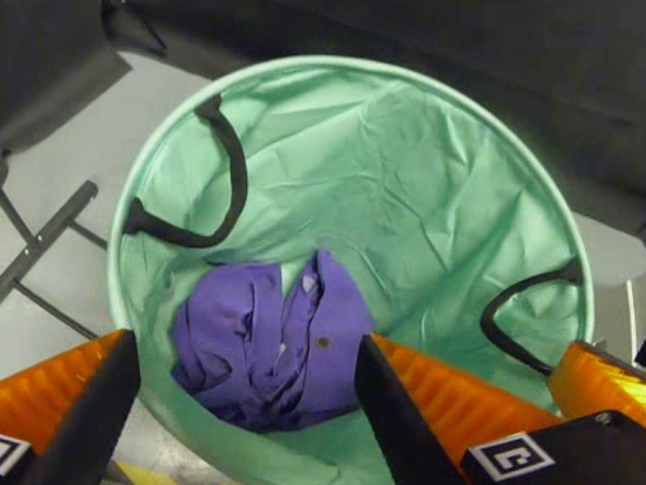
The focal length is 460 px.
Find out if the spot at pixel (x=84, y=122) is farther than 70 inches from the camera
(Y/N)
N
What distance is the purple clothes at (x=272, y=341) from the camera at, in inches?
21.3 inches
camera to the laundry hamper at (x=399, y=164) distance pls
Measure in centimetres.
47.1 centimetres
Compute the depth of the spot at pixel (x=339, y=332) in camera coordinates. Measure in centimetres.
56.5 centimetres
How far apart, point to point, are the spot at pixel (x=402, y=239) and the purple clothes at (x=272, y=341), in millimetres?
210 millimetres
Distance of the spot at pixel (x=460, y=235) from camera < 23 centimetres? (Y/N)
N
